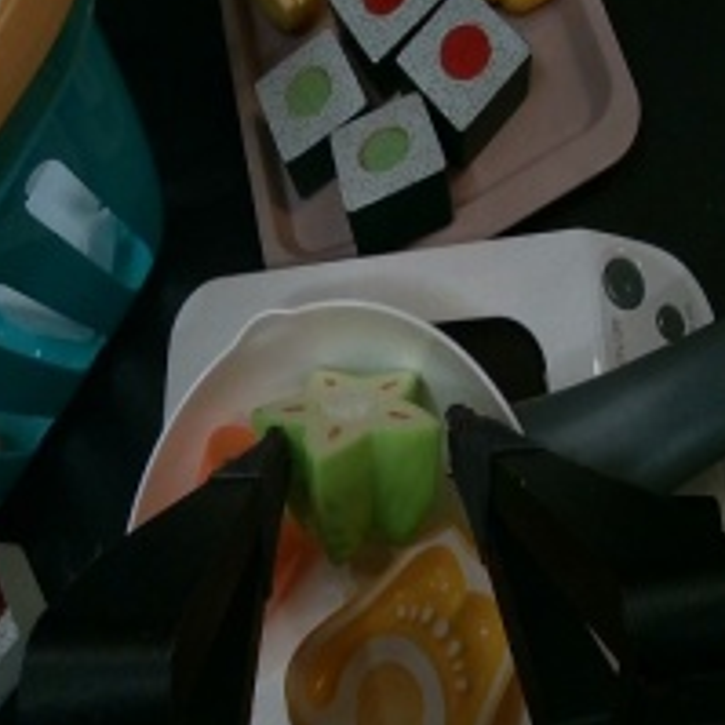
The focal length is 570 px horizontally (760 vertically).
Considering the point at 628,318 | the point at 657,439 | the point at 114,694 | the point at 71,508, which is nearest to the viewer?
the point at 114,694

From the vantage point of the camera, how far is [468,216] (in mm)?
206

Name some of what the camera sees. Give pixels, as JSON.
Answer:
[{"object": "white round bowl", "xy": [639, 369]}]

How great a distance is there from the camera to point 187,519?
0.098m

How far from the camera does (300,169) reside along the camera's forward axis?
0.220m

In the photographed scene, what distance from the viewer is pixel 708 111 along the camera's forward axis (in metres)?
0.204

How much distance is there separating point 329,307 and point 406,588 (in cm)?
6.0

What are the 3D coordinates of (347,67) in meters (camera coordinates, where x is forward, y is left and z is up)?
(0.219, 0.006, 0.086)

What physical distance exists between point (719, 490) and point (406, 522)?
89mm

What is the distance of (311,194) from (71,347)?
106 millimetres

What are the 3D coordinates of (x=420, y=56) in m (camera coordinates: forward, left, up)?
(0.210, -0.022, 0.085)

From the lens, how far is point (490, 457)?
4.66 inches

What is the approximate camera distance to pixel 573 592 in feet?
0.284

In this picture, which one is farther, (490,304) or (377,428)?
(490,304)

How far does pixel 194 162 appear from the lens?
25.0cm

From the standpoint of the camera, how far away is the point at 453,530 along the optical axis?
0.144 m

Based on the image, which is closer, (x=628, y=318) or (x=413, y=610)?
(x=413, y=610)

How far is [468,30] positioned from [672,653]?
0.593 feet
